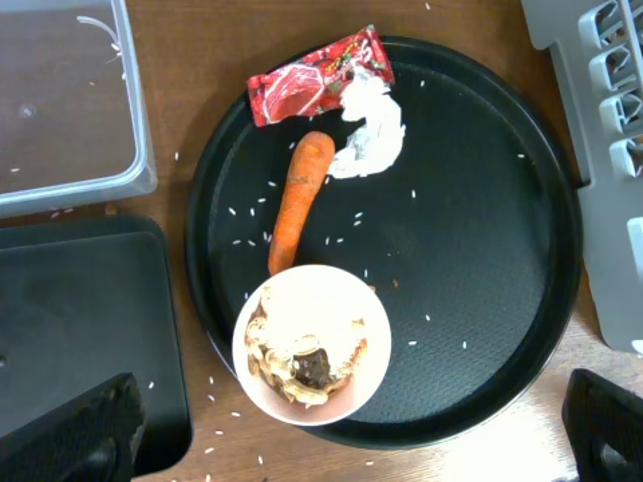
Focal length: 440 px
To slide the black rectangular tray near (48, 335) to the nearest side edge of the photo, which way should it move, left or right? left
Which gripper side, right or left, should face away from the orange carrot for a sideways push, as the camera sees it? right
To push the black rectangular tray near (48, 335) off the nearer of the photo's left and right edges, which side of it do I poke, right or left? right
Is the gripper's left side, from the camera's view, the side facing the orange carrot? yes
